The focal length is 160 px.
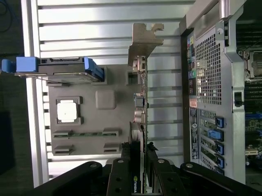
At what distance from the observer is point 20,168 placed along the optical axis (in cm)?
122.3

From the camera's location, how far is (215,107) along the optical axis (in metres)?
0.253

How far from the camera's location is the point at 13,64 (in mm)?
218

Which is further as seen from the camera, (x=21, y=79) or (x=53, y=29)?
(x=21, y=79)

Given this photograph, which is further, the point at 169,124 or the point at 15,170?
the point at 15,170

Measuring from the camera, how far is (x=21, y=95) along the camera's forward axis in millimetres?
1218

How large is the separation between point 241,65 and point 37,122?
0.416 m

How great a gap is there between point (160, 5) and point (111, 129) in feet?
1.012

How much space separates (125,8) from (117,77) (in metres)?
0.163

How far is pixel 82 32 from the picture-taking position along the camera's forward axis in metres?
0.372

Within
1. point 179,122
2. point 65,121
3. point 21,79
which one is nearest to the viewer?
point 65,121

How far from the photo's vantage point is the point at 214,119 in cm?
26.4

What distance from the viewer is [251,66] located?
356mm

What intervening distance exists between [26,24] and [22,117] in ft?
3.525

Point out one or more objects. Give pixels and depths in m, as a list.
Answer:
- gpu (141, 102): 0.145 m

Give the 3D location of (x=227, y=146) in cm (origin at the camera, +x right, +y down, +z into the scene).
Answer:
(13.7, 6.7, 22.6)

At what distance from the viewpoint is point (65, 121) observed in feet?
1.168

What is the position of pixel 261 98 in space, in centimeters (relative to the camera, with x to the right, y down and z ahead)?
(29.6, -0.2, 36.1)
